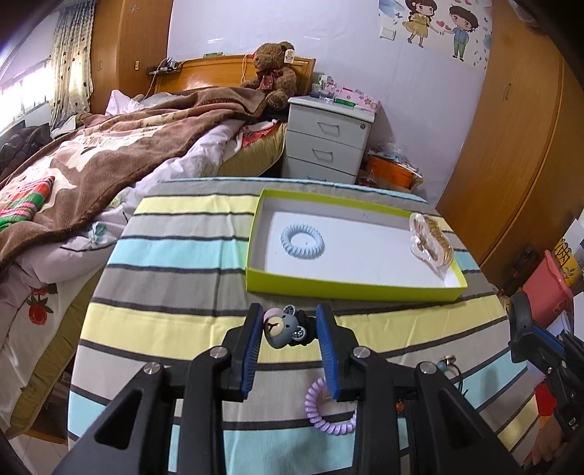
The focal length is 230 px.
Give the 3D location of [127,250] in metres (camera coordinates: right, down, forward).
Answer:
(-0.205, -0.001, 0.233)

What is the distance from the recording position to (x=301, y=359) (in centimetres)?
18.1

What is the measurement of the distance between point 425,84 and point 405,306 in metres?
1.442

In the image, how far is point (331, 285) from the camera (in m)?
0.208

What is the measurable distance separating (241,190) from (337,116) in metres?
0.772

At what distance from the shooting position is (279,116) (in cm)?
101.5

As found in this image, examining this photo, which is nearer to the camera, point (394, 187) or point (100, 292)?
point (100, 292)

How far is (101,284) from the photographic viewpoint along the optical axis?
0.192 meters

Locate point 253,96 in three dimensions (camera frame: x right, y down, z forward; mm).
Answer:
(-188, -818, 970)

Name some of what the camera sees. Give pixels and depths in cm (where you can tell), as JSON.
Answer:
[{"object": "grey nightstand", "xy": [327, 146], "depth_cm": 97.6}, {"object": "green tray", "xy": [350, 291], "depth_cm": 21.5}, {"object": "gold hair clip", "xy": [431, 241], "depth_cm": 27.4}, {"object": "purple coil tie", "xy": [329, 417]}, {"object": "pink bin", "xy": [548, 289]}, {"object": "grey bear hair tie", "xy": [283, 329]}]

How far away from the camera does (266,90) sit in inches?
38.51

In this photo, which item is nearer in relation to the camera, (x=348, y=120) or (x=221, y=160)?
(x=221, y=160)

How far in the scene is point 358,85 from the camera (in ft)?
3.482

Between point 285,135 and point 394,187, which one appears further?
point 394,187

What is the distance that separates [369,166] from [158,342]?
126.8 cm

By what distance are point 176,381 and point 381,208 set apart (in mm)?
338

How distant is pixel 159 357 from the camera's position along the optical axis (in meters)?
0.158

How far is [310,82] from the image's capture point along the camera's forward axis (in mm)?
1092
